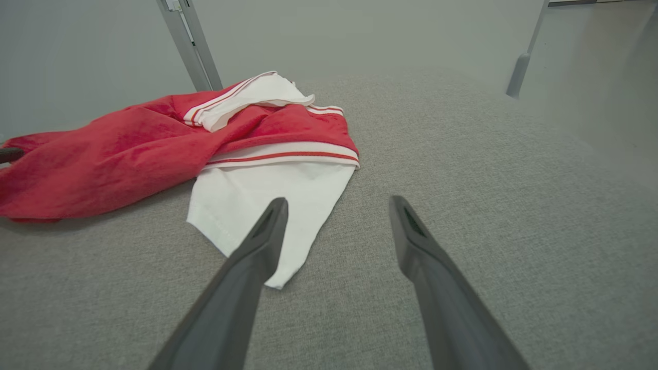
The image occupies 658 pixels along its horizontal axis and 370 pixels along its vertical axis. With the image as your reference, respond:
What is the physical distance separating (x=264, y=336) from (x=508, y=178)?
22.4 cm

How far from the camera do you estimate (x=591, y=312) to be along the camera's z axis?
0.143 m

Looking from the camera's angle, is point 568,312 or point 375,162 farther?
point 375,162

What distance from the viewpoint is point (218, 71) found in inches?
27.53

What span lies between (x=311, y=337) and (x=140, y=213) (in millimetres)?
175

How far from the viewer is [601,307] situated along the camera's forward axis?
144 mm

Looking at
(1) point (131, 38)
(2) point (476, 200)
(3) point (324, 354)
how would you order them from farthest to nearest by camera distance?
(1) point (131, 38) → (2) point (476, 200) → (3) point (324, 354)

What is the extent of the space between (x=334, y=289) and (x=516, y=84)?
1053 millimetres

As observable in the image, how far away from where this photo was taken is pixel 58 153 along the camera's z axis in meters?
0.205

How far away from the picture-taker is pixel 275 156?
0.732ft

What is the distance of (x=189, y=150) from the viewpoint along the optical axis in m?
0.212

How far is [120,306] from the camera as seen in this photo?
0.160m

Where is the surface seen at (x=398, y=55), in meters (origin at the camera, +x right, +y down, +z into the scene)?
(0.211, -0.387, 0.753)

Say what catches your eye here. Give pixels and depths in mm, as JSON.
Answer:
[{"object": "metal frame post", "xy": [190, 46], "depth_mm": 641}]

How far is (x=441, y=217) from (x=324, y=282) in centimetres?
10.0

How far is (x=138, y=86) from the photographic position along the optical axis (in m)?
0.674

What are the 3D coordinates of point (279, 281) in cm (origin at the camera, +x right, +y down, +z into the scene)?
(-3.0, 6.1, 15.9)

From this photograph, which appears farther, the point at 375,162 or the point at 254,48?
the point at 254,48
